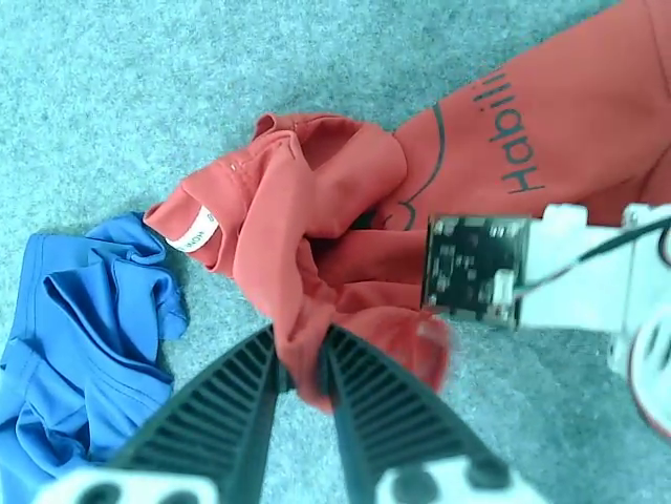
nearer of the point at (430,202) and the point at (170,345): point at (430,202)
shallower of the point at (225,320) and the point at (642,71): point at (642,71)
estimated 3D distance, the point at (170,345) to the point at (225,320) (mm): 41
